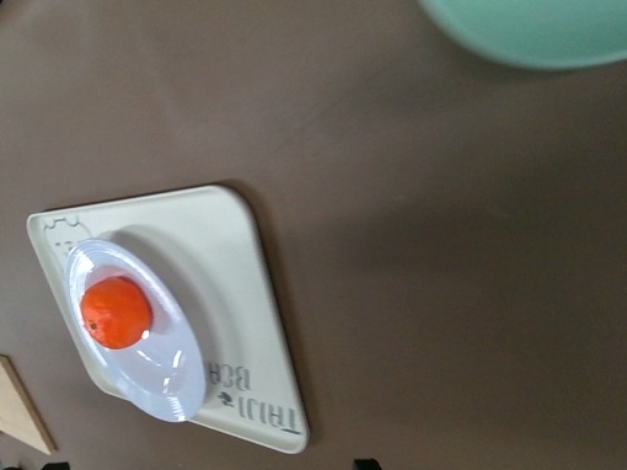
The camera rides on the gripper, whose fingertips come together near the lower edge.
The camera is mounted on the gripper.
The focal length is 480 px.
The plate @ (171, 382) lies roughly forty centimetres from the fingertips.
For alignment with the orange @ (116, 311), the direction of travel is left.
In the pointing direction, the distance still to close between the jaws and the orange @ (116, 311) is thirty-two centimetres.
